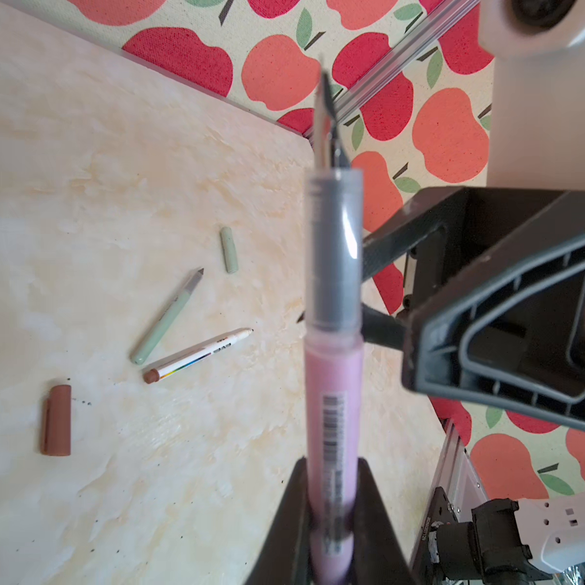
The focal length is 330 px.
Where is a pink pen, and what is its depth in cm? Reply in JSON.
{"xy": [335, 181], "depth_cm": 5.1}
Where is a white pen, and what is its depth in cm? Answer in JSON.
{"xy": [202, 350], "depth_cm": 31.3}
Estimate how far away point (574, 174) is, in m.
0.115
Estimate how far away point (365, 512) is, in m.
0.071
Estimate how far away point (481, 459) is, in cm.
75.5
